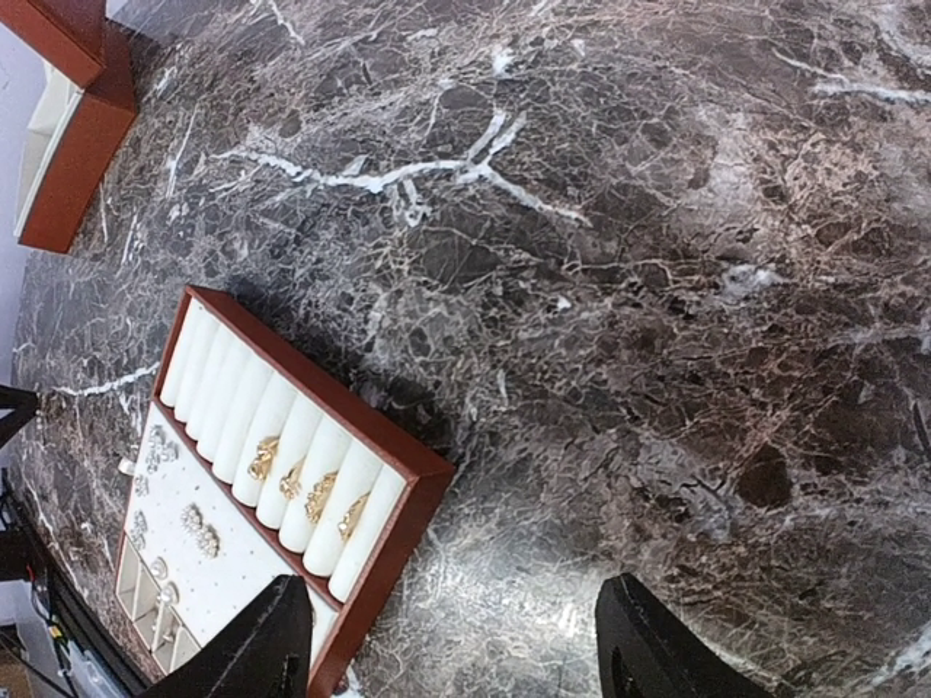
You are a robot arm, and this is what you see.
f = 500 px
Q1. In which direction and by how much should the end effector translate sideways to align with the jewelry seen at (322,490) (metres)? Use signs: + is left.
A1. 0.044

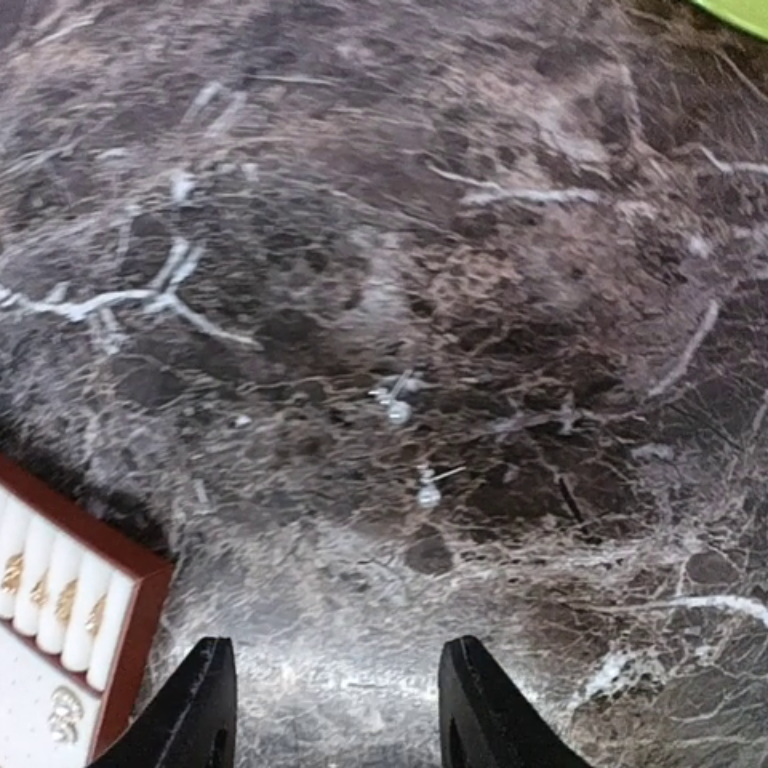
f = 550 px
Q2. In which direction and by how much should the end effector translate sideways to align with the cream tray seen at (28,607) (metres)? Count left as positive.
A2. 0.127

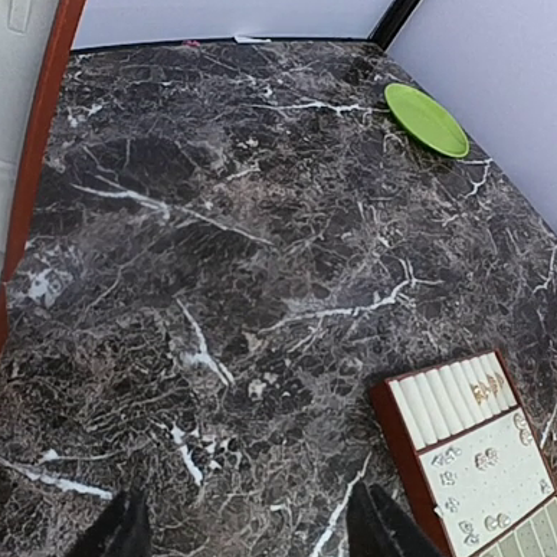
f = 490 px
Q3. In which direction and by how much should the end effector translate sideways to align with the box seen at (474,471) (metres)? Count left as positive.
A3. -0.176

